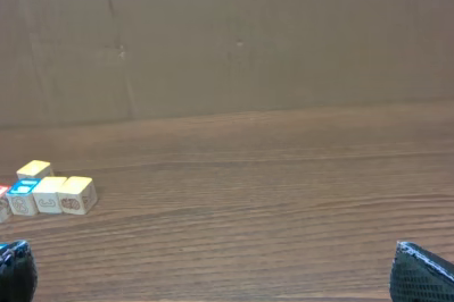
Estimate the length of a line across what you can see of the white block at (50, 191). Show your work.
Actual size ≈ 4.0 cm
Edges: (50, 177), (50, 212)
Size in the image = 212 - 177 = 35 px
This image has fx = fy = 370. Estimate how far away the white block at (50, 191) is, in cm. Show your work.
Depth = focal length * actual size / size in the image = 370 * 4.0 / 35 = 42.3 cm
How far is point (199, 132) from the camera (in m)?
0.578
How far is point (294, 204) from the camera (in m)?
0.399
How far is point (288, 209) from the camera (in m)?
0.394
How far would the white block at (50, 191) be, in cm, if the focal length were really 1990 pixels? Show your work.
Depth = focal length * actual size / size in the image = 1990 * 4.0 / 35 = 227.4 cm
